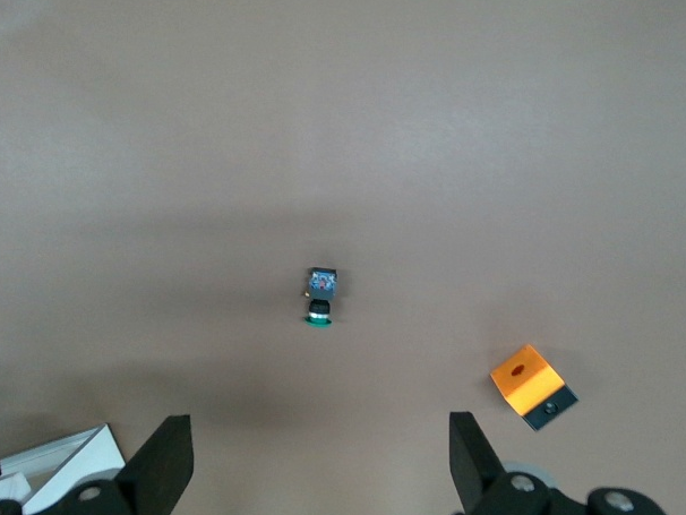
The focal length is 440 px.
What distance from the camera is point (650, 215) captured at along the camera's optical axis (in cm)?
57.8

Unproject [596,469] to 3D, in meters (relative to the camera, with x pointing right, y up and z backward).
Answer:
(0.387, -0.324, -0.655)

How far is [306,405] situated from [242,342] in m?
0.136

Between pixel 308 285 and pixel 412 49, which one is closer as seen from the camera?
pixel 412 49

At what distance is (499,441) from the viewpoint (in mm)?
655

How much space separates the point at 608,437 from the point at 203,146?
72.4 centimetres

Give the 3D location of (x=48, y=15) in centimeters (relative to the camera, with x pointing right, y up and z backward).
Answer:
(-38.3, 31.5, -57.3)

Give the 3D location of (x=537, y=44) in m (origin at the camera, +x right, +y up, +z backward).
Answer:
(0.245, 0.268, -0.545)

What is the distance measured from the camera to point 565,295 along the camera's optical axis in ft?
1.988

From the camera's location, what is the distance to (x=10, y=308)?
655 millimetres

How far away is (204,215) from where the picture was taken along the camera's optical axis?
613mm

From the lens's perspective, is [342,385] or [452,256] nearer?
[452,256]

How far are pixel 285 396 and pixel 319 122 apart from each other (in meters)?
0.400

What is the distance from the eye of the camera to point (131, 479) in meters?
0.116

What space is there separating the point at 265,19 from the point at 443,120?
26.1 centimetres

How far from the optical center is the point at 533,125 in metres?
0.565

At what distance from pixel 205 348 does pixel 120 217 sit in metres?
0.222

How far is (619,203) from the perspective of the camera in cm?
57.7

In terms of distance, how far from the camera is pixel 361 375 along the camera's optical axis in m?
0.646

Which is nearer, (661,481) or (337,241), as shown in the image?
(337,241)

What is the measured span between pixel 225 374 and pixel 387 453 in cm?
27.6
